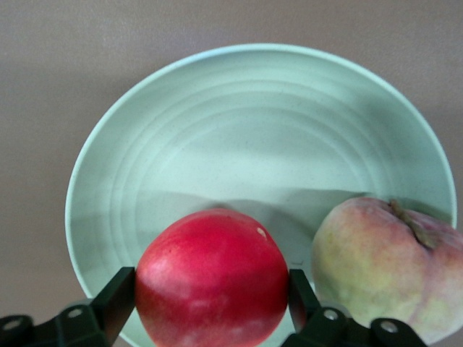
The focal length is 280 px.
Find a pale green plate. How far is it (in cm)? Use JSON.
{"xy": [254, 108], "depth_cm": 16.0}
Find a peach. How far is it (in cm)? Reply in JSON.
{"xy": [391, 261], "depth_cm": 12.1}
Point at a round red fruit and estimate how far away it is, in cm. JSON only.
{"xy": [214, 279], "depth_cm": 12.8}
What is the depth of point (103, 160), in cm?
15.6
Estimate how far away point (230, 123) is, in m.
0.165
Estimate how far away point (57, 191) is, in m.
0.187
